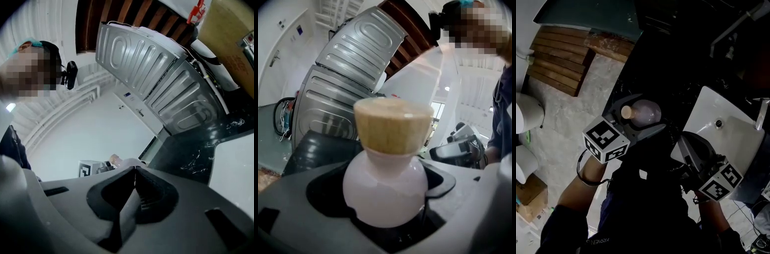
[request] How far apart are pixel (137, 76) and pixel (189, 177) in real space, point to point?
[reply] 0.70 m or so.
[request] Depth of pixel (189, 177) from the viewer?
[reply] Looks like 0.12 m.
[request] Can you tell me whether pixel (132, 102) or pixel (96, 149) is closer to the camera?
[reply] Pixel (96, 149) is nearer.
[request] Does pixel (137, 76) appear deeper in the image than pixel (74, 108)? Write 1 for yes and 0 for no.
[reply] 0
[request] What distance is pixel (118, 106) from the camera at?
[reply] The depth is 2.28 m.
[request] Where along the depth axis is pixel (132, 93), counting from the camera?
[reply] It's 2.60 m away.
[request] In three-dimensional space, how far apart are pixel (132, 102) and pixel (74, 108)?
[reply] Just about 1.74 m.
